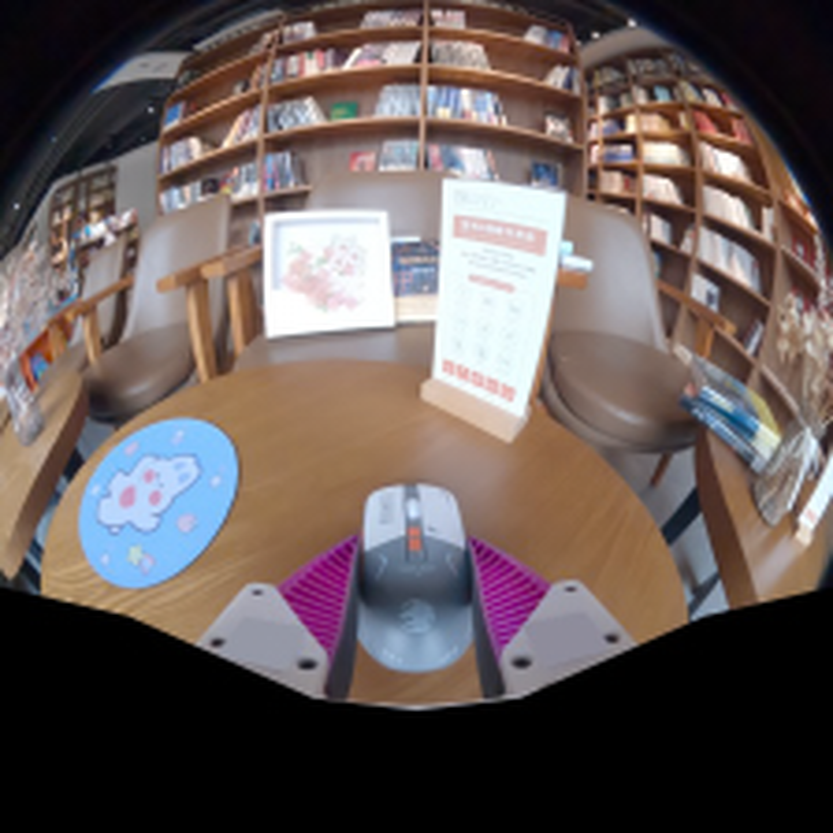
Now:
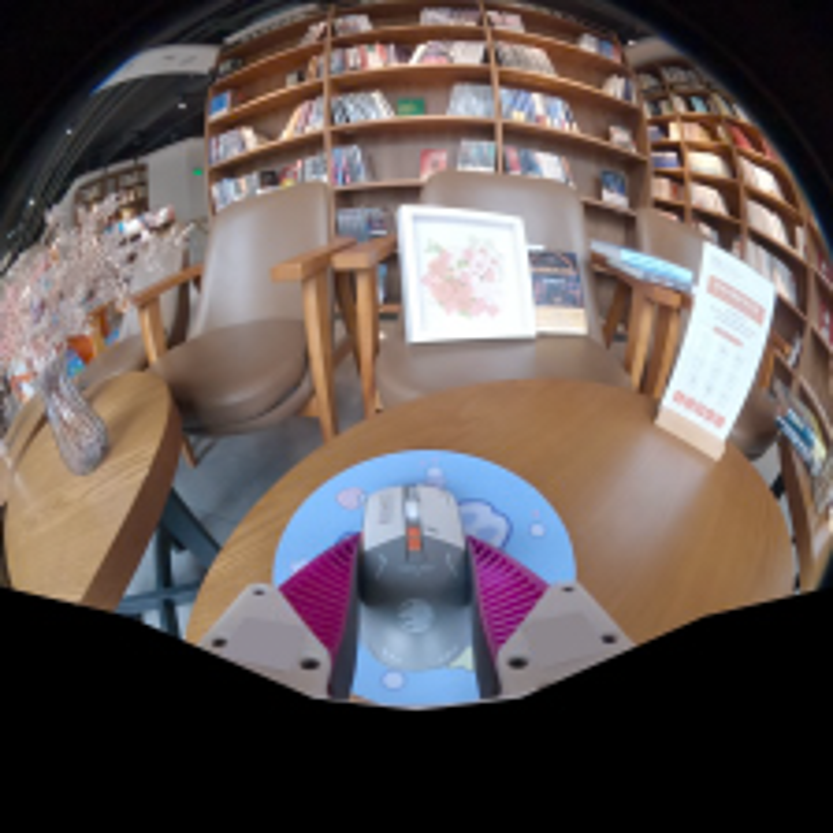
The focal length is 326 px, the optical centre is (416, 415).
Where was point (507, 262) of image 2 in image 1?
[370, 255]
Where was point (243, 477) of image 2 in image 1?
hidden
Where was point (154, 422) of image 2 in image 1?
[68, 407]
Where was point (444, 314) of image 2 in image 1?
[301, 310]
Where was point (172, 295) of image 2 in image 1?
[111, 302]
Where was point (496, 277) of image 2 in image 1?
[356, 271]
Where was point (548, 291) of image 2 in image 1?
[416, 281]
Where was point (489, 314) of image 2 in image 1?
[347, 307]
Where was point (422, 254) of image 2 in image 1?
[283, 256]
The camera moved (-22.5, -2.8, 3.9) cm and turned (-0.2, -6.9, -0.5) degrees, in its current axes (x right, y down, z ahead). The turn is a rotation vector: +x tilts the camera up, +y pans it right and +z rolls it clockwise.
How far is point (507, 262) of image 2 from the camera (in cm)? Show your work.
Match in image 1: (370, 255)
Lens distortion: too large to triangulate
Depth ≈ 64.3 cm
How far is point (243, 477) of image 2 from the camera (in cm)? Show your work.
Match in image 1: hidden, so can't triangulate
Depth ≈ 92.7 cm
